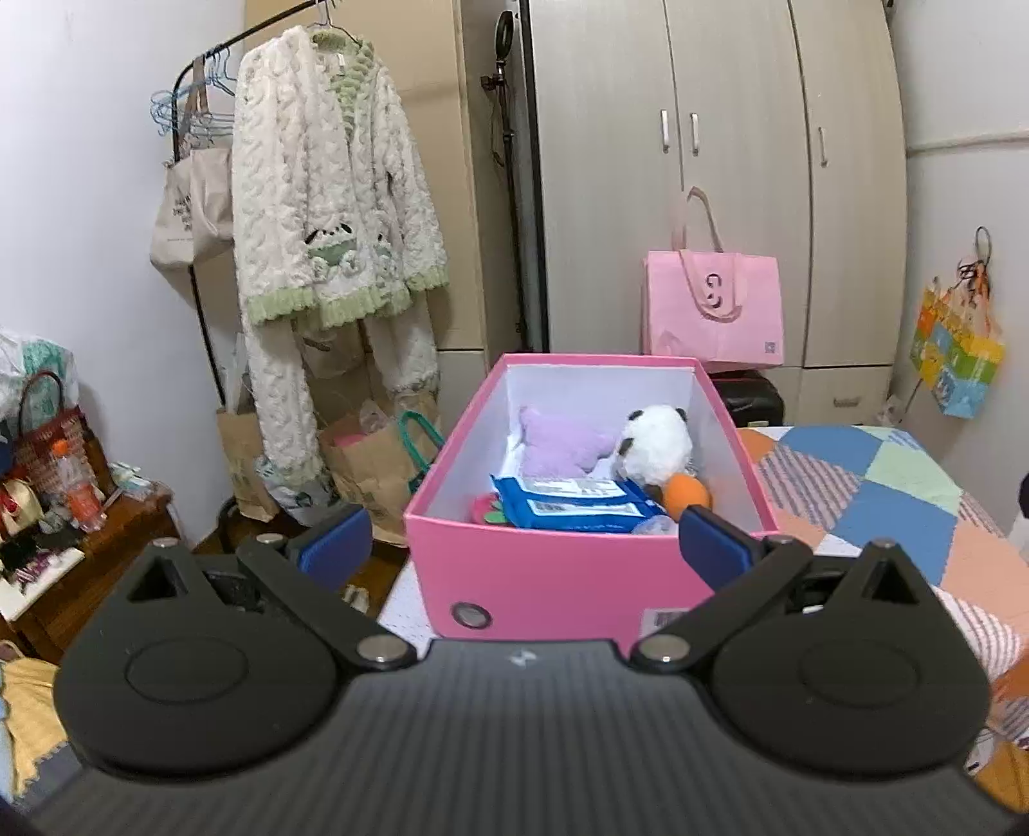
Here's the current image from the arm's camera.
- Is the colourful bag @ (x=712, y=308) most distant from the left or right edge of the photo?
A. left B. right
- A.
- Because of the orange ball @ (x=683, y=492), which side of the frame is the risky lane, right or left?
A. left B. right
- B.
